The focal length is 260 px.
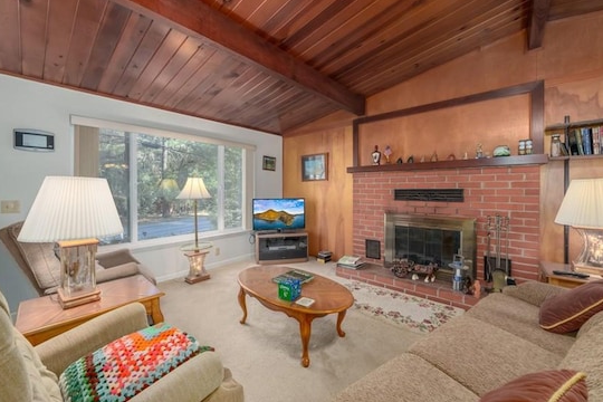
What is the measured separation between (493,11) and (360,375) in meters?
3.22

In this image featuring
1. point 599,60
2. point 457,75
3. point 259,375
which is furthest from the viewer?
point 457,75

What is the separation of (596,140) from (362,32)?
2.25 meters

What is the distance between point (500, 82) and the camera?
9.33 feet

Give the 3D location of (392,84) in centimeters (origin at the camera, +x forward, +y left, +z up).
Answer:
(350, -120, 156)

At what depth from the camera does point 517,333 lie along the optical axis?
1408 millimetres

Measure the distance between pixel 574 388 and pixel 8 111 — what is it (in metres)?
3.81

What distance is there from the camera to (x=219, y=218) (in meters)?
4.07

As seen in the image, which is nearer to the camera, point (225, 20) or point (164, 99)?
point (225, 20)

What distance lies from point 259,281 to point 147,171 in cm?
218

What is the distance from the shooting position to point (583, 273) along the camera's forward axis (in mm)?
2116

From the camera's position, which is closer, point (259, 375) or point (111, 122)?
point (259, 375)

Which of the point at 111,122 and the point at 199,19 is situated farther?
the point at 111,122

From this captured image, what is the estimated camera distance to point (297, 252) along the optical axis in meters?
4.21

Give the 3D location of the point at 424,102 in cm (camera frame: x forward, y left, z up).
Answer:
(331, -154, 124)

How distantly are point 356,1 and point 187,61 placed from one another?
154 cm

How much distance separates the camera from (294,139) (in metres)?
4.70

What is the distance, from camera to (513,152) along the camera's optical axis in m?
2.78

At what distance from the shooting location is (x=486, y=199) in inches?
114

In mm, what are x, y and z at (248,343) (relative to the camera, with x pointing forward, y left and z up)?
(2019, 407, -1079)

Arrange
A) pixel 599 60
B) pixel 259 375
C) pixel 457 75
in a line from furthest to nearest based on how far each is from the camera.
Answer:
1. pixel 457 75
2. pixel 599 60
3. pixel 259 375

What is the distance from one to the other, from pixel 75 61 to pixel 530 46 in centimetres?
424

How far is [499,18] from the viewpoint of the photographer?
251cm
